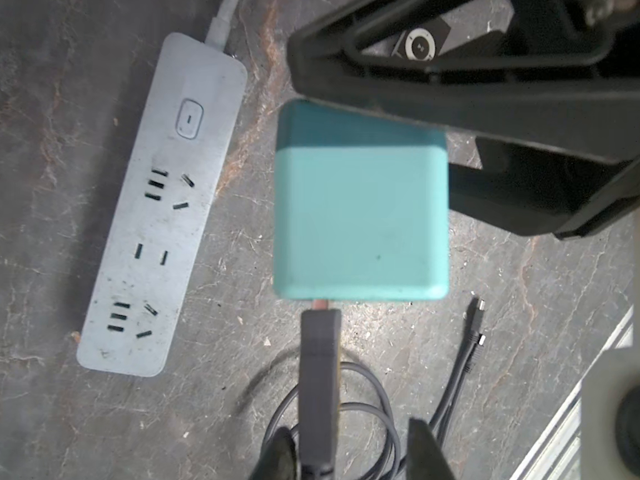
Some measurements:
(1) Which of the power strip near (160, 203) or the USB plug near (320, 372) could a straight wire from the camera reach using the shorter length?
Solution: The USB plug.
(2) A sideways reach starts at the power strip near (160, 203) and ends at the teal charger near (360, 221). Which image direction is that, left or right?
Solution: Right.
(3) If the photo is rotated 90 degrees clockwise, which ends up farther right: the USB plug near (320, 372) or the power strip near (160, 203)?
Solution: The power strip.
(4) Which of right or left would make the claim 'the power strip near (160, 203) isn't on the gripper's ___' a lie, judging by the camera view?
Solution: Left.
